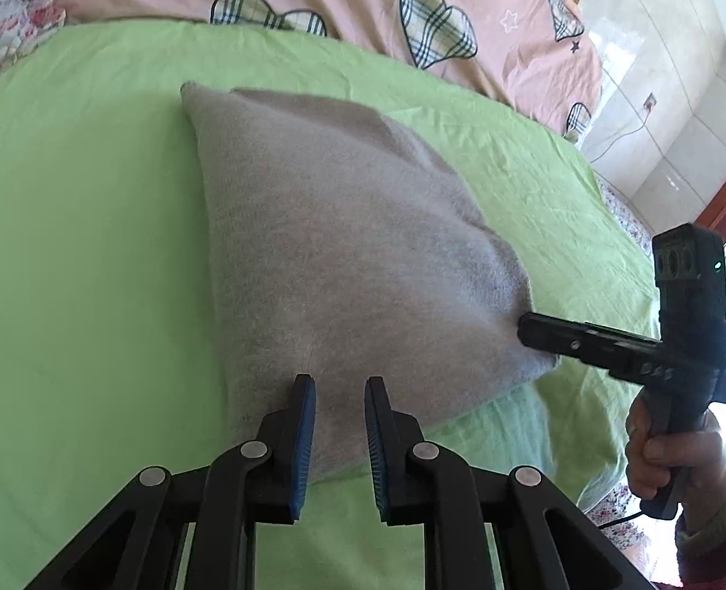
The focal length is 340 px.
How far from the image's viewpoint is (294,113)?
0.842 feet

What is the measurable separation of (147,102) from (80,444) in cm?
29.6

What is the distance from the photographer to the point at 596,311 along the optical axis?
342 millimetres

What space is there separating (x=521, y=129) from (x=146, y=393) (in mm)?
820

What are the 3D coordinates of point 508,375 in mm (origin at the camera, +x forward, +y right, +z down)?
(189, 89, 49)

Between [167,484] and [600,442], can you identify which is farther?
[600,442]

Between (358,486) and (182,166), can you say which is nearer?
(358,486)

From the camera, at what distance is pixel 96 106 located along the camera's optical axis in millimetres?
204

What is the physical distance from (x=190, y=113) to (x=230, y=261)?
0.172m

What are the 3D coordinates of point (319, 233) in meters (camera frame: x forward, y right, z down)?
(0.153, -0.020, -0.029)

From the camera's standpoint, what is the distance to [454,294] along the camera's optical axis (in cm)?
19.3

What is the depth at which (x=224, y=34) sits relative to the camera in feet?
1.157

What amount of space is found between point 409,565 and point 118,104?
413 millimetres

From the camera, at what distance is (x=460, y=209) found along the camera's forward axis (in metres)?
0.251

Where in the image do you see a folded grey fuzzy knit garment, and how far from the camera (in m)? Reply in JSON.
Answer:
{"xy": [346, 270], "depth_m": 0.153}

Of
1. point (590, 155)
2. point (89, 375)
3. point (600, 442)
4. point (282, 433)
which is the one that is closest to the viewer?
point (282, 433)

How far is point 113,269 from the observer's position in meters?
0.149

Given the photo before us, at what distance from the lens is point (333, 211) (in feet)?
0.540

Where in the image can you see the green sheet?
(44,258)
